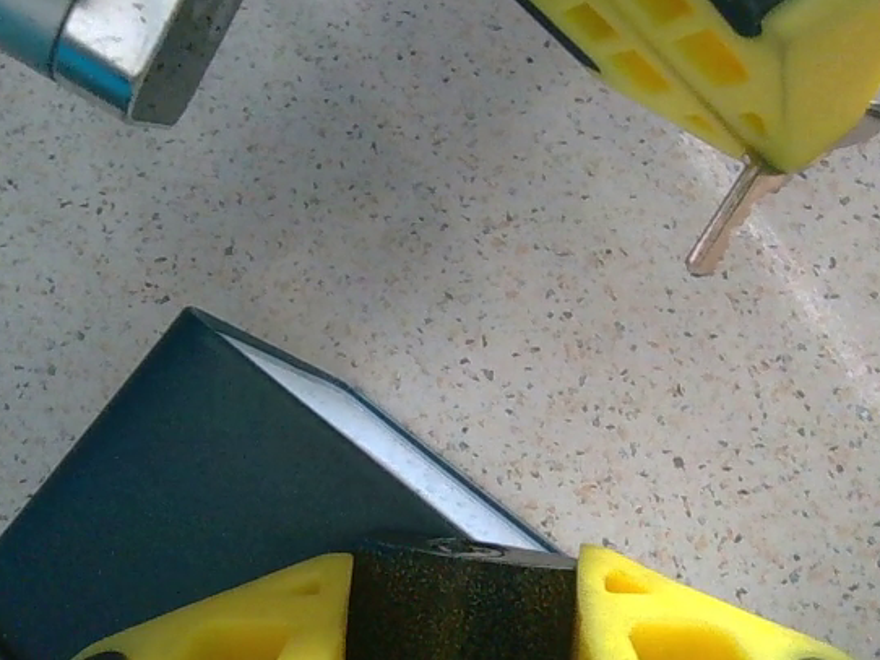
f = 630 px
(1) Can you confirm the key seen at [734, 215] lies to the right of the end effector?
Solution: Yes
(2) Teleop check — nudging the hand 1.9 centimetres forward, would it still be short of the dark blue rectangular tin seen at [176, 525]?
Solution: No
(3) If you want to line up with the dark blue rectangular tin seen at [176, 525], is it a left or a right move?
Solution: left
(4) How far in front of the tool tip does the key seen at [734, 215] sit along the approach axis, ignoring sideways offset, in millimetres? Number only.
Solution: 39
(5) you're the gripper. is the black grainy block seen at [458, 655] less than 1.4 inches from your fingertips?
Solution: Yes
